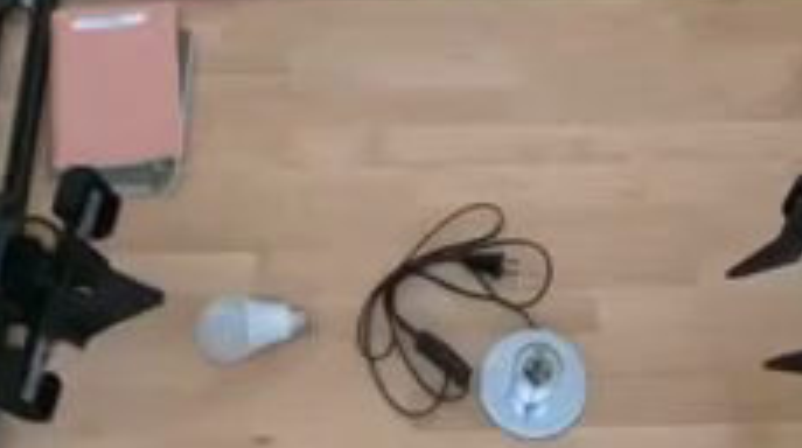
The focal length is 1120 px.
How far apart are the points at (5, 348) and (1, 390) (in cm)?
3.1
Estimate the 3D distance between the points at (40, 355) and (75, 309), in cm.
4.3
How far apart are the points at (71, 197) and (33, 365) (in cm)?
12.5
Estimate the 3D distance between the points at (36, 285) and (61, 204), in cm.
6.2
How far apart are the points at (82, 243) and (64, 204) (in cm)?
3.4
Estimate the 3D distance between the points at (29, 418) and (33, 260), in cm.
11.2
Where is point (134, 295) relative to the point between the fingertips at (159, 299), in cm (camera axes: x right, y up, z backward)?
-1.7, 0.3, 0.4
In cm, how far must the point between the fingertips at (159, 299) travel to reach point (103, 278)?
4.4
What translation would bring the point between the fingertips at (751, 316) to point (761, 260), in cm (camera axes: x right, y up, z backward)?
1.3, 4.1, -1.7
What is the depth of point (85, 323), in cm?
82.1
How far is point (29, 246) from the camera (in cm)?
81.6
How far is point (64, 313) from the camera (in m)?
0.792
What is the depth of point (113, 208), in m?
0.889
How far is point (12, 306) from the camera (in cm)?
79.2
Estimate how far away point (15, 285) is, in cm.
80.3
